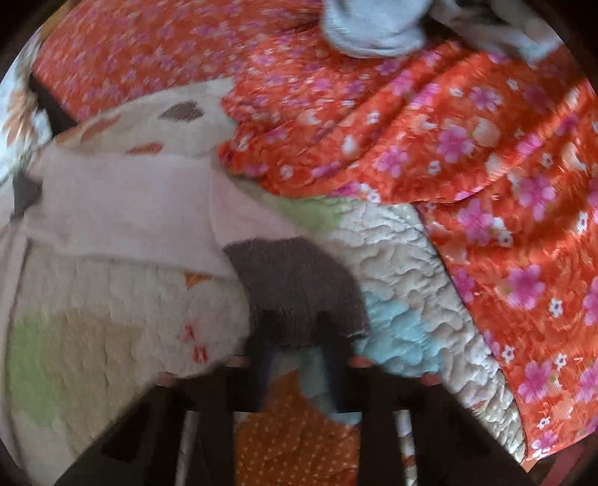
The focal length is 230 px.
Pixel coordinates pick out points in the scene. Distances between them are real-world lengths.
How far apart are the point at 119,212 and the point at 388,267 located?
0.235 meters

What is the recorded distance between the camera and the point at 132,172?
0.628 ft

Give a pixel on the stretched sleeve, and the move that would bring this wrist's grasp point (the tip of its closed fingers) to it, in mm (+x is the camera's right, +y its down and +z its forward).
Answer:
(299,283), offset (1, -21, 7)

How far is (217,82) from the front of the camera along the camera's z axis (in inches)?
13.64

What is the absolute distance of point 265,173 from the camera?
0.189 metres

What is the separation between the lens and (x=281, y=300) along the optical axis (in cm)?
13.0

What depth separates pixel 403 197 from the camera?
0.176 meters

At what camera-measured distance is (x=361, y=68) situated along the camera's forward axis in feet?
0.597

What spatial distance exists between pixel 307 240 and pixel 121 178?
0.696 feet

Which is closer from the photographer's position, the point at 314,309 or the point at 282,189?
the point at 314,309

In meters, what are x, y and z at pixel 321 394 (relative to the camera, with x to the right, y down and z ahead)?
(0.014, 0.073, 0.107)

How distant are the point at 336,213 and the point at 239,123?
0.610ft

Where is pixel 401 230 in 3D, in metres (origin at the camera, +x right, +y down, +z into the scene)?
(0.091, -0.023, 0.180)

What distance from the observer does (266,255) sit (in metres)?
0.147

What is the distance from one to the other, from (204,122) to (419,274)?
30.6cm

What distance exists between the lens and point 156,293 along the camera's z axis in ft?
0.428

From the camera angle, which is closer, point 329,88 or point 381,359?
point 381,359
